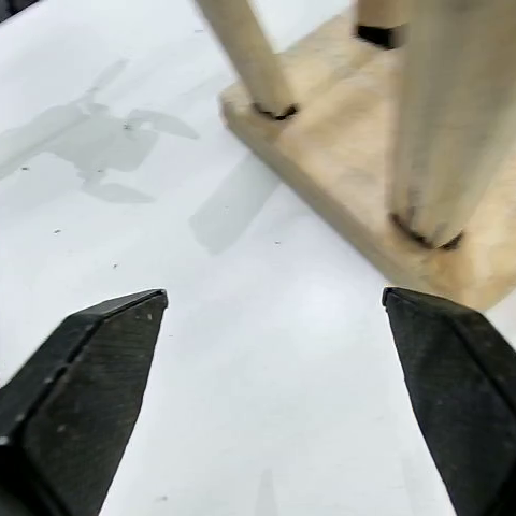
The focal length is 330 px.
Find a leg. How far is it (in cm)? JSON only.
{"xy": [231, 18], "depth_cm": 16.6}
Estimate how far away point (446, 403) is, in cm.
6.7
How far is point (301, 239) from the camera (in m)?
0.209
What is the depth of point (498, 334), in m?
0.063
